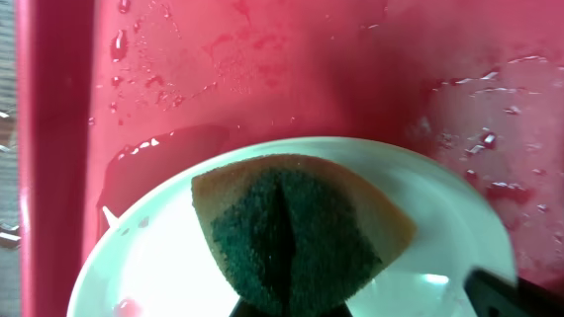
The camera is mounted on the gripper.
Input: Is the gap between the camera and pixel (480, 68) smaller than 20 cm? True or false?
Output: true
Input: Does the gap between the lens and pixel (83, 243) exceed 5.8 cm? True or false?
Output: true
Input: Compared to pixel (195, 111), how much farther from the lens is pixel (450, 201)? Measure in centimeters. No need to be exact. Answer in a sentence.
Output: Depth difference is 2 cm.
Input: Of pixel (449, 313) and pixel (95, 147), which one is farther from the camera? Answer in a sentence.
Output: I think pixel (449, 313).
Input: I'd like to know the distance between pixel (83, 243) and pixel (95, 147). Measure in centimeters. No need to be exact. Tell me briefly.
Output: About 4 cm apart.
Input: What's the range from the camera to pixel (235, 150)? Measure in centimeters. No need to be exact. Answer in a sentence.
Output: Its depth is about 12 cm.
Input: I'm wondering how far pixel (480, 68) is from pixel (450, 201). Measure in centimeters. No need to be exact. Tell me briefly.
Output: Close to 6 cm.
